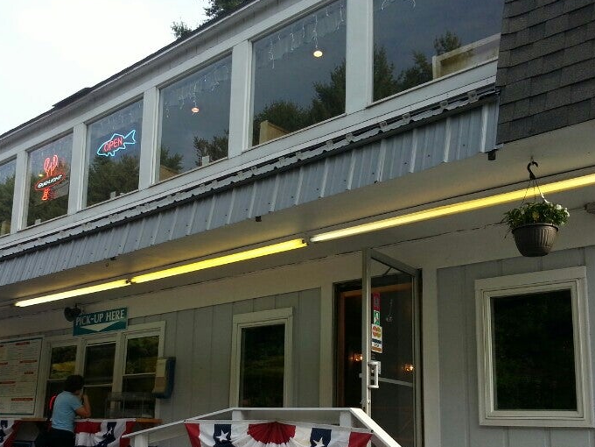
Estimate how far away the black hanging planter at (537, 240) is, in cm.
469.5
